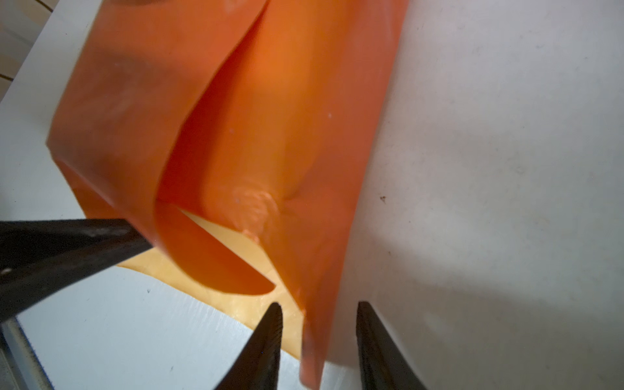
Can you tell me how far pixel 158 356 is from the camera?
0.142m

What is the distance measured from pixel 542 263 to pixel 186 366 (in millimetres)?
194

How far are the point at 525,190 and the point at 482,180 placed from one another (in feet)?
0.055

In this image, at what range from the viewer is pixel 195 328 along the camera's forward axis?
0.451 feet

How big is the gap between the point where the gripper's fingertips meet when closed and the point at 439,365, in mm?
57

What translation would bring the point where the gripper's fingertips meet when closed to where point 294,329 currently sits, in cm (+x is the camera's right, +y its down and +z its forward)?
(-1.3, 2.1, 2.4)

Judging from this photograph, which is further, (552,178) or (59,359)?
(59,359)

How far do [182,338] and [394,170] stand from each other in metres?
0.163

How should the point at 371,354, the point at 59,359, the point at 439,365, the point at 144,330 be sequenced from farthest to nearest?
the point at 59,359 > the point at 144,330 > the point at 439,365 > the point at 371,354

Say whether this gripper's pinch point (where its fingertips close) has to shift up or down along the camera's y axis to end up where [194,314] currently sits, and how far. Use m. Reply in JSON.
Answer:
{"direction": "down", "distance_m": 0.025}

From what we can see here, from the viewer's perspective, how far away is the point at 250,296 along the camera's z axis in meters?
0.130

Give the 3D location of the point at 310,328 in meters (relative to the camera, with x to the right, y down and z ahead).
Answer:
(-0.004, 0.061, 0.103)

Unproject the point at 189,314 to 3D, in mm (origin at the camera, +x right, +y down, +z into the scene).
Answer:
(-84, 76, 141)

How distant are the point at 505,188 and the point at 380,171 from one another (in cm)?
5.7

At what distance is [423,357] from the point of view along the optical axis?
9.7 cm

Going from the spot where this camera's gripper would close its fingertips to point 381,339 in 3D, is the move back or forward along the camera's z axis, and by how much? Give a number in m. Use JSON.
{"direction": "back", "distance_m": 0.024}

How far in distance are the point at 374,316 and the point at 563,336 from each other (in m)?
0.075

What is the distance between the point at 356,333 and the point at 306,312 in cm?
3.2

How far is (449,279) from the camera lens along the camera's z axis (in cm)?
10.1

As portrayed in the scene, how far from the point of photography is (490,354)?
90mm

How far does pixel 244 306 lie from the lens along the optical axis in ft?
0.427

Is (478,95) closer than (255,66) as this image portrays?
No

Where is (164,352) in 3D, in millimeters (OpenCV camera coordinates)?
(-100, 99, 140)

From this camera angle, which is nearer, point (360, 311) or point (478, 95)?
point (360, 311)

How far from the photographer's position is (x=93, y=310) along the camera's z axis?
171 millimetres

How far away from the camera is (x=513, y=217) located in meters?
0.098

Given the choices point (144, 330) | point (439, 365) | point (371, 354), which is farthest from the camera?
point (144, 330)
